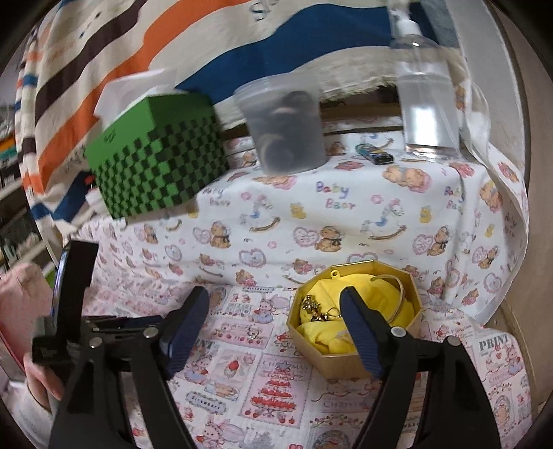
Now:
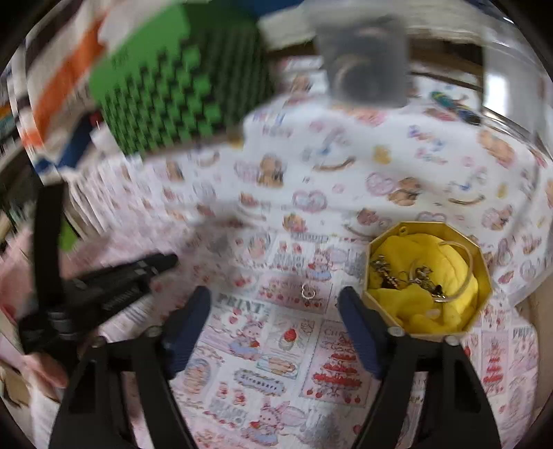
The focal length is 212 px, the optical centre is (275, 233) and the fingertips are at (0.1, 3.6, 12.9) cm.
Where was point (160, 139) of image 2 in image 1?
[137, 206]
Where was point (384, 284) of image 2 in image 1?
[313, 319]
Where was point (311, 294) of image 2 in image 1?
[254, 334]
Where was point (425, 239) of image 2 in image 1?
[356, 278]
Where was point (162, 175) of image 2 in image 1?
[141, 236]
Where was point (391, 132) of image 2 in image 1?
[300, 192]
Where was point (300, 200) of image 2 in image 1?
[245, 258]
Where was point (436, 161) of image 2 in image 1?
[346, 207]
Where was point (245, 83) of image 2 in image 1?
[200, 163]
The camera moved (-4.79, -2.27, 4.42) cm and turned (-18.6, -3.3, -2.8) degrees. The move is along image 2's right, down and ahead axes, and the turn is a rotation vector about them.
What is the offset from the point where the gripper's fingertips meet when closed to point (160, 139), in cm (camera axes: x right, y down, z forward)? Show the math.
In image 1: (137, 206)
Lens distortion: too large to triangulate
Depth by eye ≈ 18.1 cm
Right of the camera ≈ -11.8 cm
Down from the camera ≈ -9.7 cm
From the fingertips = (right, down, depth) - fingertips = (-11.8, -9.7, 18.1) - (0.1, 3.6, 12.9) = (-11.9, -13.3, 5.2) cm
Between the fingers? no
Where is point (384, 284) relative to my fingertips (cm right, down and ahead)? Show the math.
In image 1: (313, 319)
Lens distortion: too large to triangulate
Depth by eye ≈ 15.9 cm
Right of the camera ≈ 9.3 cm
Down from the camera ≈ 4.3 cm
From the fingertips = (right, down, depth) - fingertips = (9.3, 4.3, 15.9) - (0.1, 3.6, 12.9) = (9.2, 0.7, 3.0) cm
Between the fingers? no
